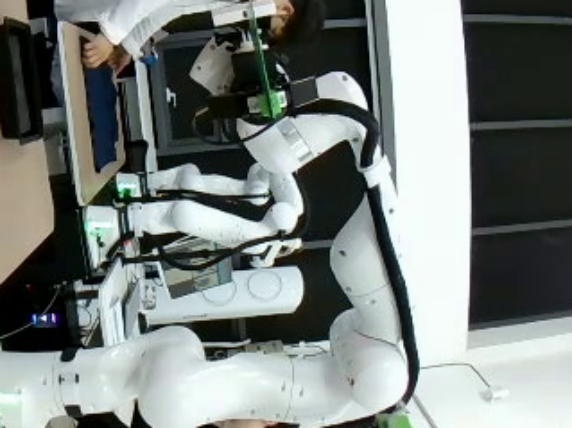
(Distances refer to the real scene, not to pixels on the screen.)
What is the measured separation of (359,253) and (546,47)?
4929 millimetres

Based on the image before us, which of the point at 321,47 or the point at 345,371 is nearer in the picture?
the point at 345,371

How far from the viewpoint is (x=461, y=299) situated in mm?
5457

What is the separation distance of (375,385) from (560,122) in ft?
16.59

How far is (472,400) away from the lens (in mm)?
4798

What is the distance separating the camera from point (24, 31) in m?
0.94

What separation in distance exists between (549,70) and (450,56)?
3.248 ft

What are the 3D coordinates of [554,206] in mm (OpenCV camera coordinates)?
(2419, -87, 5514)

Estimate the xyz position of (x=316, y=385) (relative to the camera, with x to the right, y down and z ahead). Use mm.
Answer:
(50, 260, 966)

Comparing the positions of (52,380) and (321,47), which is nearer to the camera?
(52,380)

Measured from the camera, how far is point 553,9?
5067 mm

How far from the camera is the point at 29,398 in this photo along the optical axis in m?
0.96

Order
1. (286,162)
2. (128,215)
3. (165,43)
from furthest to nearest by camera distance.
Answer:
(165,43) → (128,215) → (286,162)

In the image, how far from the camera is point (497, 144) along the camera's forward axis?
17.388 ft

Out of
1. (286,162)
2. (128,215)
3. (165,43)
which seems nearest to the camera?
(286,162)

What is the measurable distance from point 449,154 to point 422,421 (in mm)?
2086

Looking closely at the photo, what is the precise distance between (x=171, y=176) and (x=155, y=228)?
0.81 metres

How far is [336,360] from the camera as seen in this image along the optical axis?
98.0cm

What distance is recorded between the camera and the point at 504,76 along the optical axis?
16.941ft

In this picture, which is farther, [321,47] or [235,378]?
[321,47]

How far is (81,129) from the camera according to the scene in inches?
81.82

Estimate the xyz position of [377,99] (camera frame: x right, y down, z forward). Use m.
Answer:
(0.732, -0.904, 5.065)

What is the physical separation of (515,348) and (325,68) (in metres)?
2.94
